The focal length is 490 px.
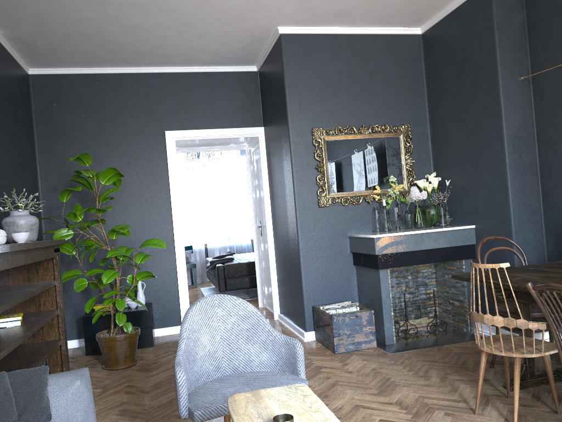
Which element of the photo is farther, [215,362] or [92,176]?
[92,176]

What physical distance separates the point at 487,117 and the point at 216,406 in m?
3.32

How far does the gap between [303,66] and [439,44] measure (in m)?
1.34

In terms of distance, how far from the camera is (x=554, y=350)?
254cm

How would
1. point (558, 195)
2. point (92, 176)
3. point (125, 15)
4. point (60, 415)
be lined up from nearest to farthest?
point (60, 415)
point (558, 195)
point (125, 15)
point (92, 176)

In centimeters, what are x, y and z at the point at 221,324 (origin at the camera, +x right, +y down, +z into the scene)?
(-31, 55, 252)

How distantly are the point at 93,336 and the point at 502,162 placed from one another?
408 cm

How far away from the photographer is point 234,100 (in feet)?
18.7

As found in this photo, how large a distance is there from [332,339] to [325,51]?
8.95 feet

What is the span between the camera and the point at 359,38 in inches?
191

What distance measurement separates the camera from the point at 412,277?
488 cm

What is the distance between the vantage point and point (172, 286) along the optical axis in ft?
18.0

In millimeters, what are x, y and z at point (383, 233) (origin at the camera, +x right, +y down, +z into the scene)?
(932, 131, 4409)

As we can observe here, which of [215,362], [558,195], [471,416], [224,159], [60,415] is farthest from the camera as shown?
[224,159]

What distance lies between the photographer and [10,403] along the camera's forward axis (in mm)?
1654

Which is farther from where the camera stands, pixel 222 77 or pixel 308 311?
pixel 222 77

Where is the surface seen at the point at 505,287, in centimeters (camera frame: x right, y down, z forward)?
(123, 37, 266)

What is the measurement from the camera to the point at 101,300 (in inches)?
209

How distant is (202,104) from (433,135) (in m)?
2.59

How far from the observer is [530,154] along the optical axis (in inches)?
157

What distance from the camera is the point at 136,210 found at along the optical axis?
213 inches

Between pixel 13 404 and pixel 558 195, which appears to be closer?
pixel 13 404

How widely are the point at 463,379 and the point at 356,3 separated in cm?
317
